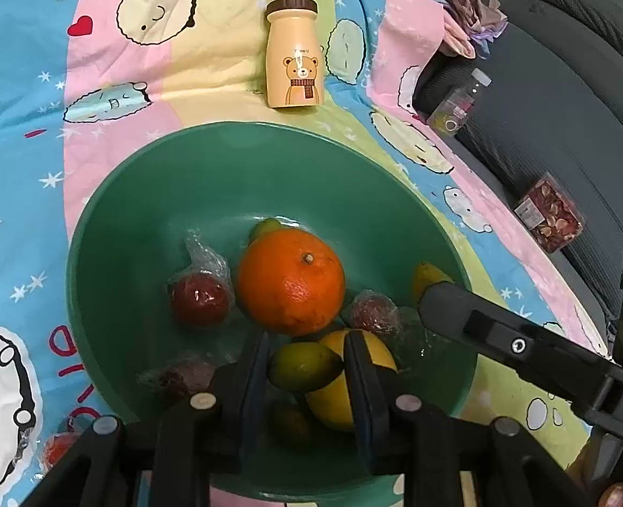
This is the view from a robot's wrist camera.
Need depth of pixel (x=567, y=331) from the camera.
~34.7 cm
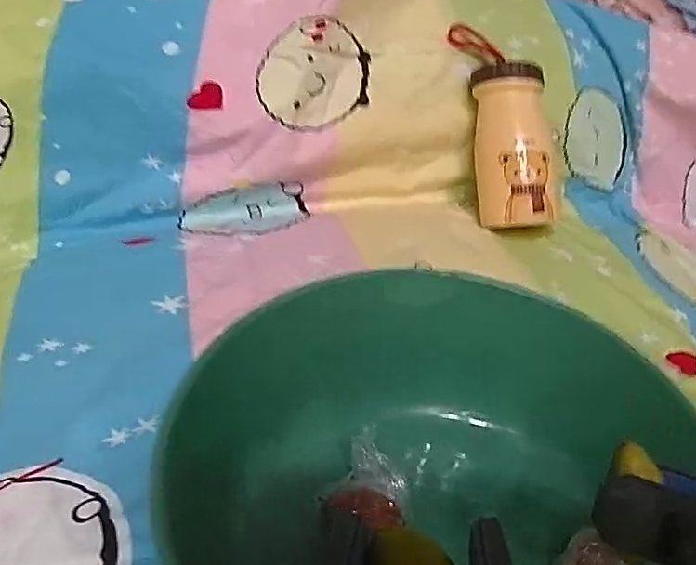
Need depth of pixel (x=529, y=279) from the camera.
~40.7 cm
